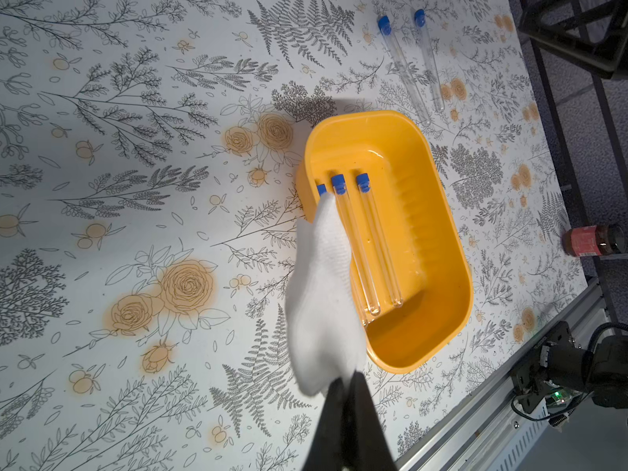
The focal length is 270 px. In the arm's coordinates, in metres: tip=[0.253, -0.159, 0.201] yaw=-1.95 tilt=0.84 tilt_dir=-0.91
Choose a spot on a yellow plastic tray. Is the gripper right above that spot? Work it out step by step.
Yellow plastic tray: at (375, 143)
Going straight down, the gripper lands at: (250, 331)
Offset right in the image ≈ 0.133 m
Offset up in the image ≈ 0.208 m
Image right, in the arm's axes = (cos(yaw), sin(yaw)) = (cos(-1.95), sin(-1.95)) = (-0.370, -0.929)
Image up, in the arm's axes = (-sin(yaw), cos(yaw)) = (0.929, -0.370)
Move = offset right × image right + offset up × image up = 0.133 × (-0.370, -0.929) + 0.208 × (0.929, -0.370) = (0.144, -0.201) m
Target = tip + move = (0.253, -0.159) + (0.144, -0.201) = (0.397, -0.360) m
Length of the move = √(0.144² + (-0.201)²) = 0.247 m
Lined up (within 0.02 m)? 0.247 ≥ 0.02, so no
